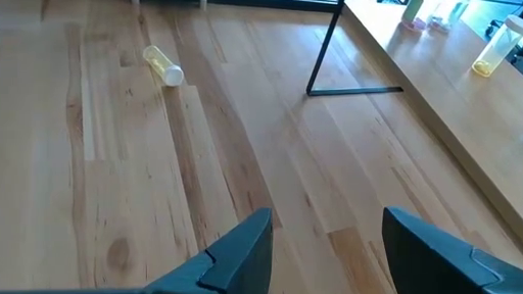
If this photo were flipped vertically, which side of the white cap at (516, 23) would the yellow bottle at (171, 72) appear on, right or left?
left

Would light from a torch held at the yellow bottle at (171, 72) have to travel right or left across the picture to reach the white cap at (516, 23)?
right

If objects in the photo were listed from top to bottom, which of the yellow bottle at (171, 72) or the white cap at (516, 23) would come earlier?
the white cap

